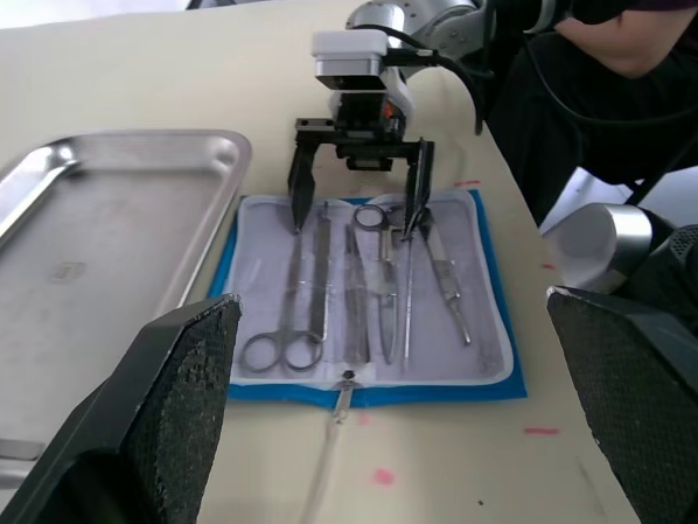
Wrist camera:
Prompt: What is the depth value of point (448, 379)?
Response: Somewhere near 23.1 centimeters.

Prompt: distance from point (372, 340) to point (572, 292)?
Response: Just about 16.5 centimeters.

Prompt: What distance is there between point (409, 442) and point (448, 379)?
Response: 3.7 centimeters or so.

